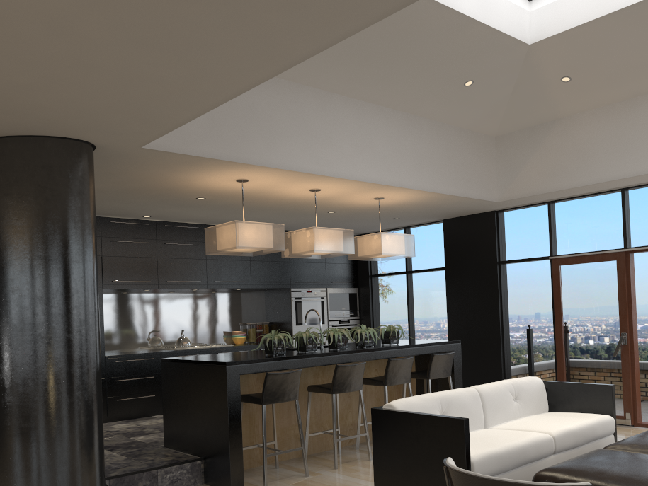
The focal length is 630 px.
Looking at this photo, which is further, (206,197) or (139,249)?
(139,249)

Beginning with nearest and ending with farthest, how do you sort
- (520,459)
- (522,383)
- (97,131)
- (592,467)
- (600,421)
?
(592,467), (520,459), (97,131), (600,421), (522,383)

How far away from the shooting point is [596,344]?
729 centimetres

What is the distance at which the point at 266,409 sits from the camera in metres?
5.93

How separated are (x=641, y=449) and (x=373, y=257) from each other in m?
3.86

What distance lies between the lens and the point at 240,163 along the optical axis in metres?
5.42

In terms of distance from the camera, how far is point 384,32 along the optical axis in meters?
5.51

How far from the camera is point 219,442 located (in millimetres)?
5076

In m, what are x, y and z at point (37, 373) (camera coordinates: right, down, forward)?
(-1.96, 0.89, 4.24)

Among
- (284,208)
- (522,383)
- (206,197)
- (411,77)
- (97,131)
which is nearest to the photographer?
(97,131)

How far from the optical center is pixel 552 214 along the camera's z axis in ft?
26.0

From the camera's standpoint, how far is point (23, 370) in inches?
167

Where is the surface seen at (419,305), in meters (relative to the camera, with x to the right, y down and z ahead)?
(1.46, 0.97, 9.50)

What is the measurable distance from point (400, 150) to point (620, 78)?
7.46ft

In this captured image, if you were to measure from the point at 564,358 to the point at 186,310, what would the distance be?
5194 mm

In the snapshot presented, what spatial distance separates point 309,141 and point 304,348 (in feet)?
6.38

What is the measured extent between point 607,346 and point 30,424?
6109 mm

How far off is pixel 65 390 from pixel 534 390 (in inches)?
148

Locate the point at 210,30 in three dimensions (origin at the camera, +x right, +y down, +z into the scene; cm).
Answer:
(-52, -96, 297)

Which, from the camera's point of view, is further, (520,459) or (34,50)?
(520,459)

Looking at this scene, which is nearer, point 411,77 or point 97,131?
point 97,131

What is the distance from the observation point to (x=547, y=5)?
6.01 meters

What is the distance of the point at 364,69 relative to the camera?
5948mm
